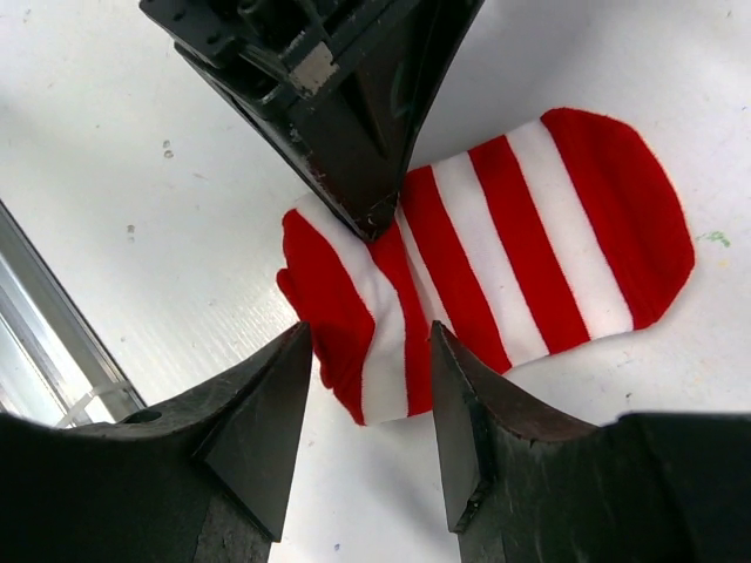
Is the target, the yet-unrolled socks at pixel column 528, row 235, left or right of where the fingers are? Reply in plain English.
=> The yet-unrolled socks at pixel column 528, row 235 is positioned to the gripper's right.
Give the along-axis distance from the fingertip plane to the yet-unrolled socks at pixel column 528, row 235. Reply in plain English.
=> Moving straight along its axis, the tool tip reaches the level of the yet-unrolled socks at pixel column 528, row 235 after 4.1 centimeters.
